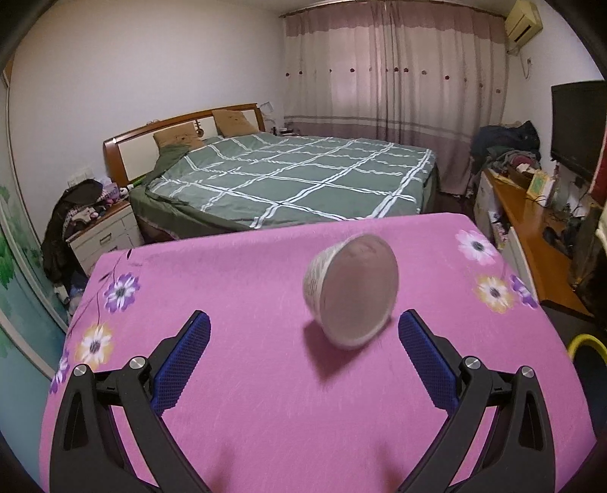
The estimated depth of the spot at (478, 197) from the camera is 1512 millimetres.
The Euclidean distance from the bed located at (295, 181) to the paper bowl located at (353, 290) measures 977 millimetres.
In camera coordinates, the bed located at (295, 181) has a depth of 1091 millimetres.
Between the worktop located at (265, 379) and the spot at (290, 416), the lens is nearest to the spot at (290, 416).
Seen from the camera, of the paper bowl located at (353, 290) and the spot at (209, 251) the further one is the spot at (209, 251).
